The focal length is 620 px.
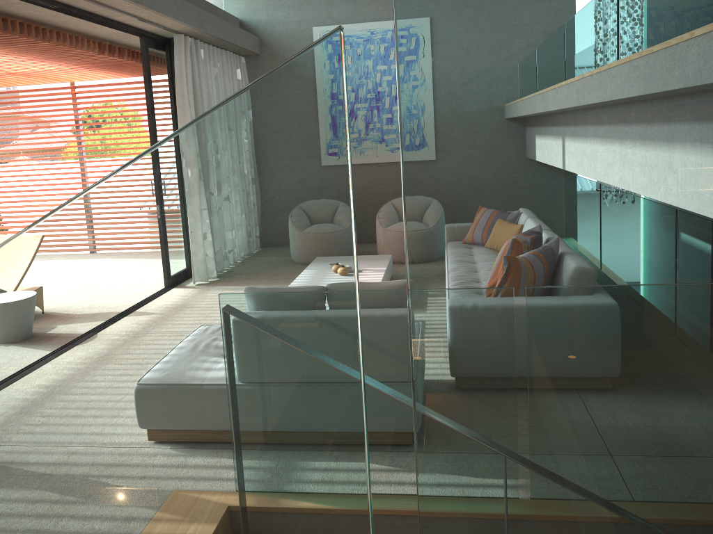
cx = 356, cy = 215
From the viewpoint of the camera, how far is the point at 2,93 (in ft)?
32.9

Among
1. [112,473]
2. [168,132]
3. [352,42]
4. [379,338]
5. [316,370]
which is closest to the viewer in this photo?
[316,370]

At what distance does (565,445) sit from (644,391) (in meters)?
0.08

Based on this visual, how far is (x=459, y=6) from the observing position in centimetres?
51

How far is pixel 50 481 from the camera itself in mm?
622

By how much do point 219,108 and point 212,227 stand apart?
0.11 m

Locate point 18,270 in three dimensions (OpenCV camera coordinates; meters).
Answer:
(-0.33, 0.05, 0.59)

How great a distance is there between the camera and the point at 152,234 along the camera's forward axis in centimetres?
57

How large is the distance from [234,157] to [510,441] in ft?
1.16

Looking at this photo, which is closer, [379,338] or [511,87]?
[511,87]

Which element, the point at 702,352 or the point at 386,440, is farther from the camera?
the point at 386,440

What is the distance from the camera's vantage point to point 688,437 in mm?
528

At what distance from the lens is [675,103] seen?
0.49 meters

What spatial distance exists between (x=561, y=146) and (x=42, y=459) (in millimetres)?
583

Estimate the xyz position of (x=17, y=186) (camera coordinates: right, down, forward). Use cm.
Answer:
(-563, -48, 1020)

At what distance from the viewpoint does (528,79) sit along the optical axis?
506mm

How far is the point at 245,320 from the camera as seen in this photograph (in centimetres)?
57

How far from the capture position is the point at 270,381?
22.6 inches

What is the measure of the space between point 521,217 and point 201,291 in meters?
0.30

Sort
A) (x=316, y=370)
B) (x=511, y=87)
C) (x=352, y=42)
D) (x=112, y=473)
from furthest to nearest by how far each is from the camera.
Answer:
(x=352, y=42)
(x=112, y=473)
(x=316, y=370)
(x=511, y=87)

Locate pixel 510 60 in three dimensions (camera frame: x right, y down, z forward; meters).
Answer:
(0.13, -0.13, 0.51)

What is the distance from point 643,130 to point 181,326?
0.44 m

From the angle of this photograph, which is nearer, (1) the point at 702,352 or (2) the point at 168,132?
(1) the point at 702,352
